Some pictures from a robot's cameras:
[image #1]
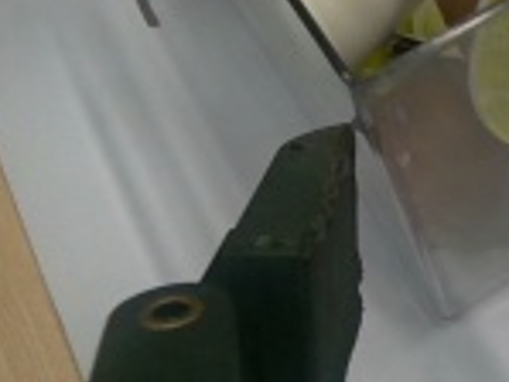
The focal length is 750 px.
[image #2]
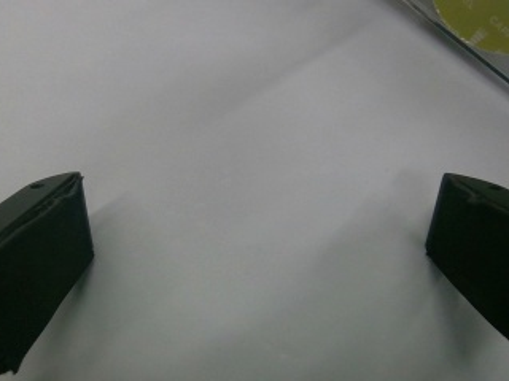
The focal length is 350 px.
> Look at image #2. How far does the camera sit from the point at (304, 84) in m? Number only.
0.12
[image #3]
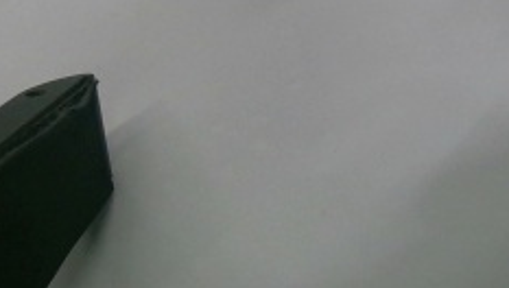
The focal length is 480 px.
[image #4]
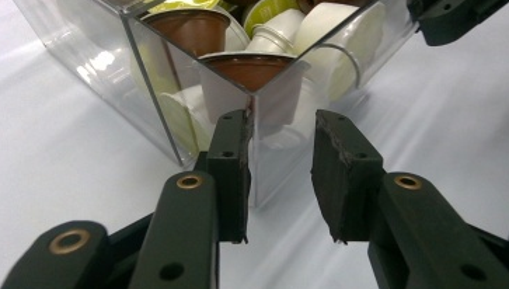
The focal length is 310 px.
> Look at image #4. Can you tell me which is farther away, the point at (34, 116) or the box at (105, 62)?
point at (34, 116)
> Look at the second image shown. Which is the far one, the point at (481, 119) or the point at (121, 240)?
point at (481, 119)
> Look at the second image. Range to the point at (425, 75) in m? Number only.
0.13
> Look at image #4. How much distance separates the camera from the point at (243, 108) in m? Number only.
0.10
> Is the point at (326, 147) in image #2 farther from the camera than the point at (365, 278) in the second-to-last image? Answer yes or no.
Yes
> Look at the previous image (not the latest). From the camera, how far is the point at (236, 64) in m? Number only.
0.11
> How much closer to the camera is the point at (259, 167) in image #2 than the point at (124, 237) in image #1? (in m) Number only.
0.10
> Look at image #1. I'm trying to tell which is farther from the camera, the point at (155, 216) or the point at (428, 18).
point at (155, 216)
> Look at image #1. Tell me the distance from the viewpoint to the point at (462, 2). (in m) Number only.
0.12
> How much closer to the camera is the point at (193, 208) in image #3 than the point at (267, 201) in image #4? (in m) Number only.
0.09
